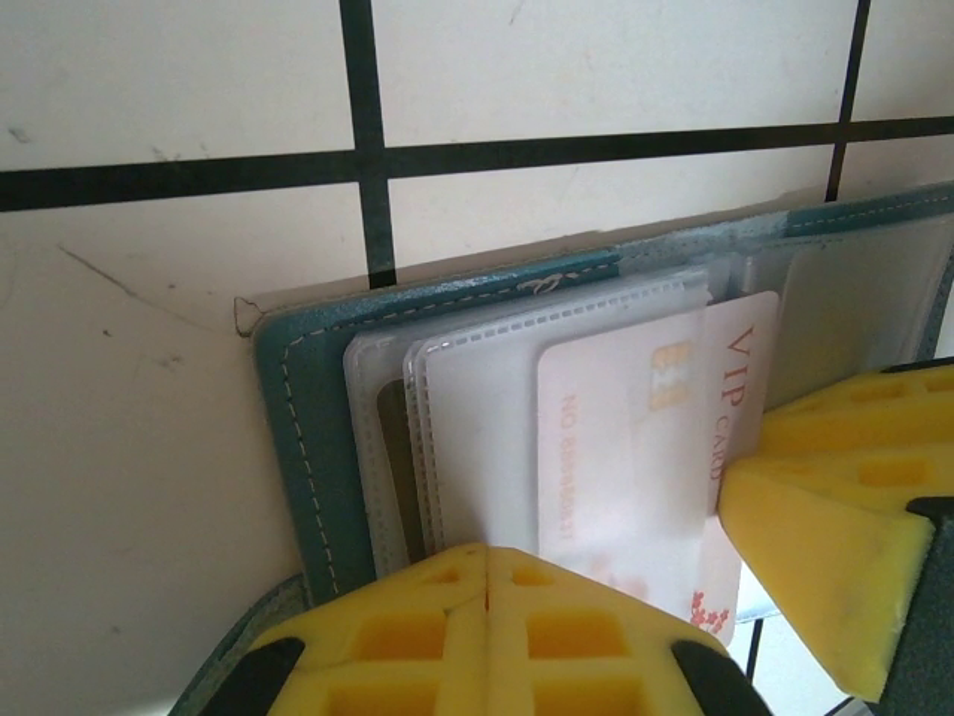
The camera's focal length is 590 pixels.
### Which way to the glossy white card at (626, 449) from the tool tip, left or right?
Confirmed: right.

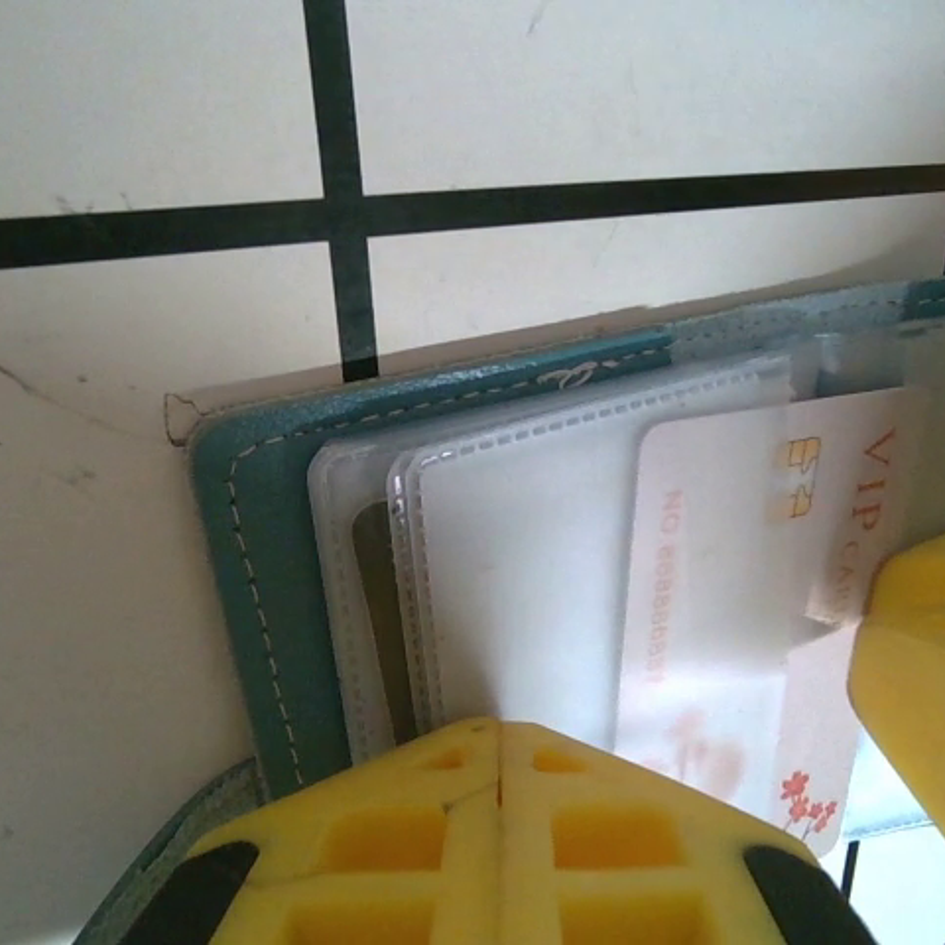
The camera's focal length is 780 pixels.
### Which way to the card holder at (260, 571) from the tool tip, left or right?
Confirmed: left.

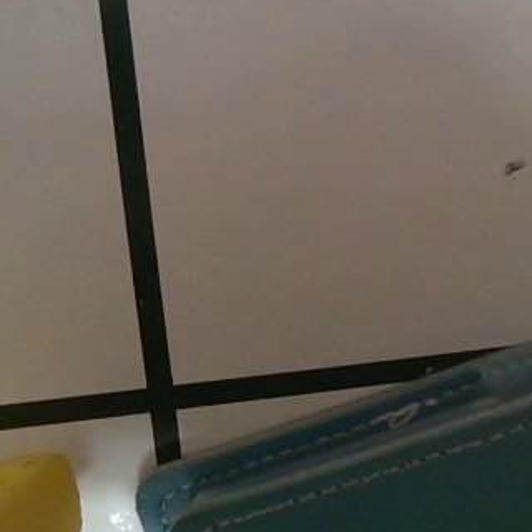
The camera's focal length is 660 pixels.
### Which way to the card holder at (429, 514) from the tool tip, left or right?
Confirmed: right.

